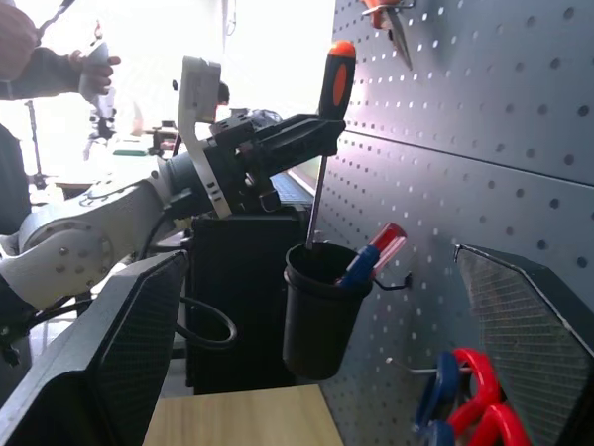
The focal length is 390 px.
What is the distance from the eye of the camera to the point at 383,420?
435 millimetres

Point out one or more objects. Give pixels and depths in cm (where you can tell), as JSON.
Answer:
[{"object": "black cup", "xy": [318, 311]}, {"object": "screwdriver", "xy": [337, 83], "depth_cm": 27.8}]

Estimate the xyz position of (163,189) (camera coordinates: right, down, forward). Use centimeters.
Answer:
(-10.0, -2.5, 28.9)

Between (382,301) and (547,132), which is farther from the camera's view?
(382,301)

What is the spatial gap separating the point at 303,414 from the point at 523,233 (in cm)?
42.0

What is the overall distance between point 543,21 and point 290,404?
53.7cm

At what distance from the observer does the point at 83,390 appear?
0.197ft

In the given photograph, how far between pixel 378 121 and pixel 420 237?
15.6cm

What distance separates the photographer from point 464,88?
0.308m

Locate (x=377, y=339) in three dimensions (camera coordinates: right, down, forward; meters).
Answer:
(0.092, 0.134, 0.451)

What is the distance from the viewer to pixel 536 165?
0.813 feet

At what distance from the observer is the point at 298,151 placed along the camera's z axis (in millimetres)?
285

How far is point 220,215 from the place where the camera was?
0.275 m

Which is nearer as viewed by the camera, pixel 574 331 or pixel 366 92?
pixel 574 331

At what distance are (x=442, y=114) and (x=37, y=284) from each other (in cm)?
33.0

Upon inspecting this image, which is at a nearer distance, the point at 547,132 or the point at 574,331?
the point at 574,331

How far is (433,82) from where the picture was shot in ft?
1.134

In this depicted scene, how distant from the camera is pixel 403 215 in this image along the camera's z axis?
1.324ft
